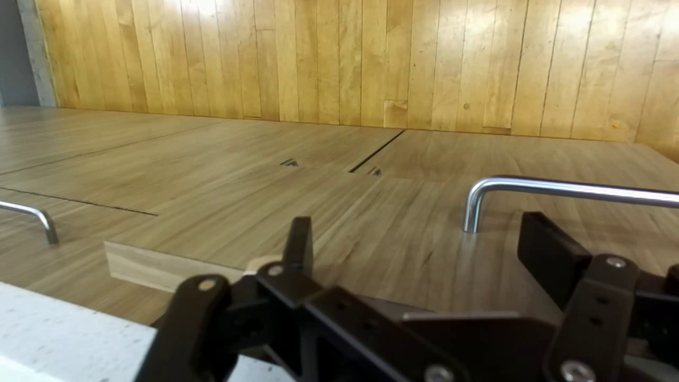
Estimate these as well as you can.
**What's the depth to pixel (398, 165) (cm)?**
56.9 cm from the camera.

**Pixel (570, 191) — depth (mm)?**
Looks like 253 mm.

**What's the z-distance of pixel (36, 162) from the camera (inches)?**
The camera is 22.8 in from pixel (36, 162).

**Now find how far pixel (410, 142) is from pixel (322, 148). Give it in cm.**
Best guess: 17.4 cm.

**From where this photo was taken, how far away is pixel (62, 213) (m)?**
Looks like 0.388 m.

